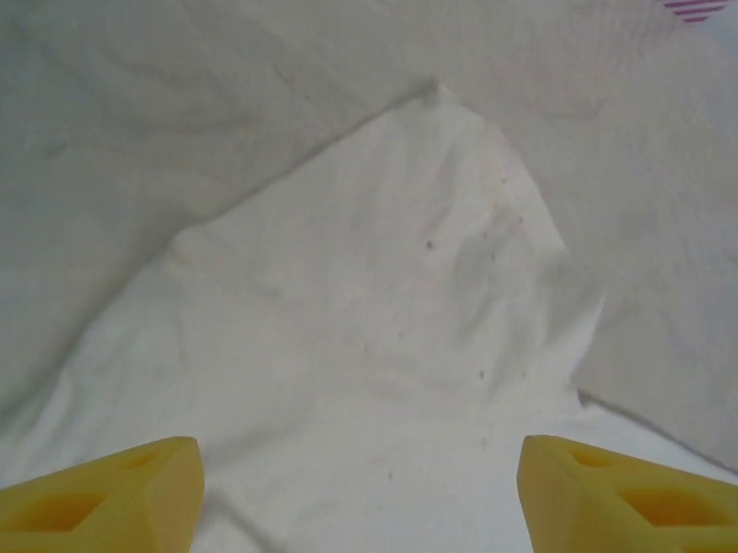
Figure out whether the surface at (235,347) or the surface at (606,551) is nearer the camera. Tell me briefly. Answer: It looks like the surface at (606,551) is nearer.
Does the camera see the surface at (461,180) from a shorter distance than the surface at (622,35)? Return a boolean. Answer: True
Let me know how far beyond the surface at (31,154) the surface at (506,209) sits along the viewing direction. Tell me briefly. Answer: The surface at (506,209) sits 9.8 cm further back.
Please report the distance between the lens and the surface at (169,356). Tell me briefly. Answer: 18.7 cm.
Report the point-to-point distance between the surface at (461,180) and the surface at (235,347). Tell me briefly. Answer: 14.9 cm
